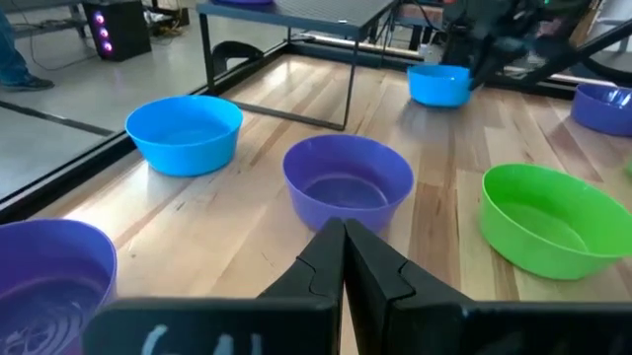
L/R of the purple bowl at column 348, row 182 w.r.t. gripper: right
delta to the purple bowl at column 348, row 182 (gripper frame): right 20 mm, down 61 mm, forward 220 mm
